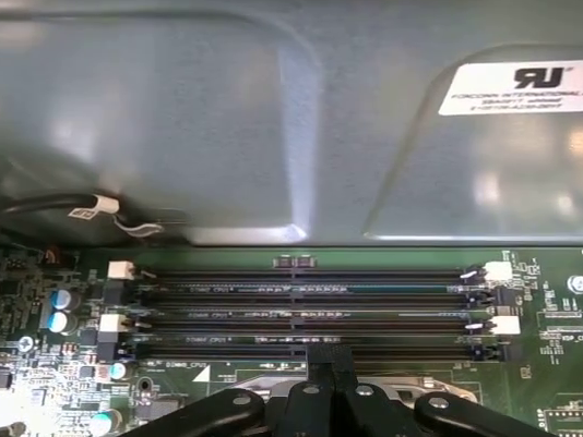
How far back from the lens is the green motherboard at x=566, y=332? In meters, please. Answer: The green motherboard at x=566, y=332 sits about 0.171 meters away.
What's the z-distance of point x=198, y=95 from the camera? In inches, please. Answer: About 3.5 inches.
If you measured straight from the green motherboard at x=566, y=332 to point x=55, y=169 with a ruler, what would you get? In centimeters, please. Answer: It's about 19.4 centimeters.
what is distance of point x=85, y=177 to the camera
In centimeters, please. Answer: Around 12.8 centimeters.
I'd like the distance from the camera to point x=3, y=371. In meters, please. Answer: Maybe 0.173 meters.
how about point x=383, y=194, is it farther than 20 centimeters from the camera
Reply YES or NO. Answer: NO
